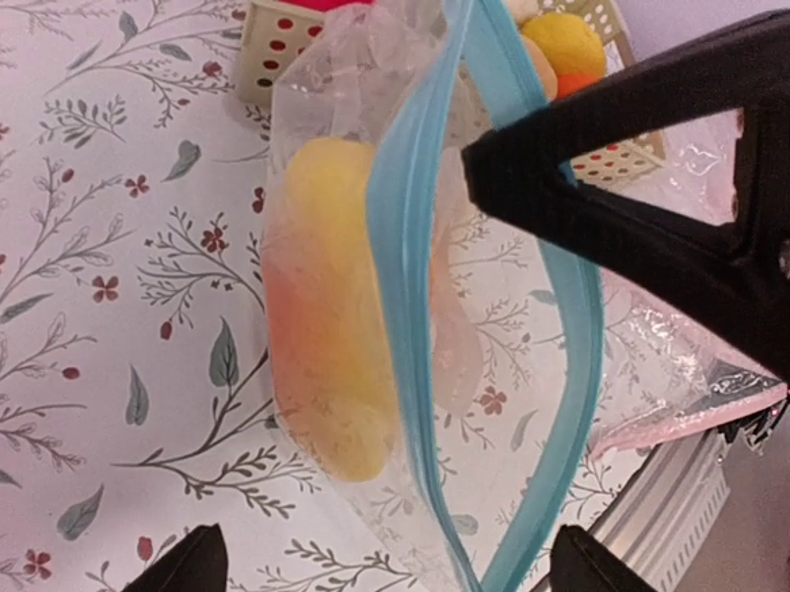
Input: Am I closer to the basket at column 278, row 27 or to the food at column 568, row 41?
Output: the basket
